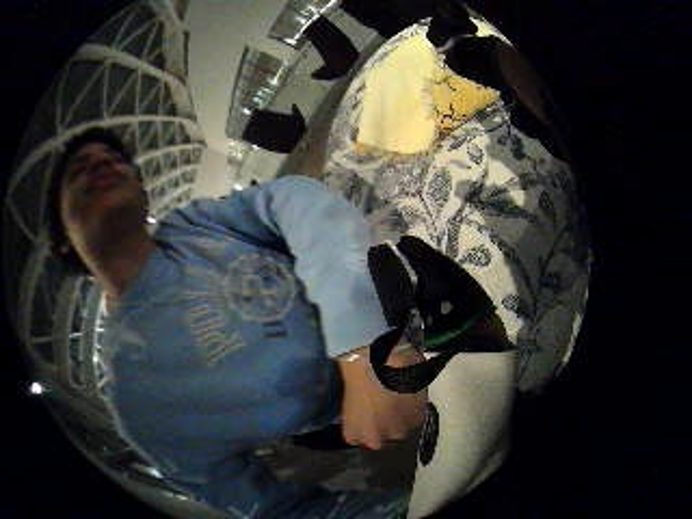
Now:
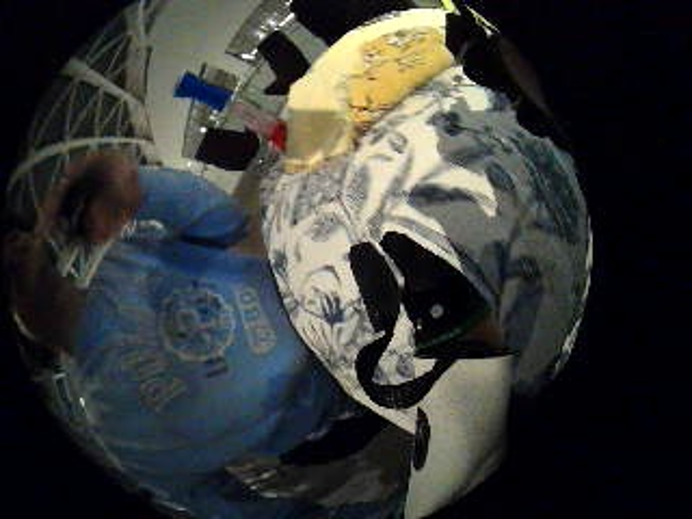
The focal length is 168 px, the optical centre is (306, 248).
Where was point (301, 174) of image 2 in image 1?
[376, 164]
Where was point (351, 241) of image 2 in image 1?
[430, 236]
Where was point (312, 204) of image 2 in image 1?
[389, 195]
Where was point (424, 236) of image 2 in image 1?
[494, 241]
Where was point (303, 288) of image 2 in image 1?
hidden
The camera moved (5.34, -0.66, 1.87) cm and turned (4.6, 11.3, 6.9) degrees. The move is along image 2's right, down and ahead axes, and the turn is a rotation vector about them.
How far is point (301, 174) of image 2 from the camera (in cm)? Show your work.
Same point in image 1: (376, 164)
Lens distortion: too large to triangulate
Estimated depth ~ 24.9 cm
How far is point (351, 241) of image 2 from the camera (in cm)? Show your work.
Same point in image 1: (430, 236)
Lens distortion: too large to triangulate
Estimated depth ~ 15.9 cm
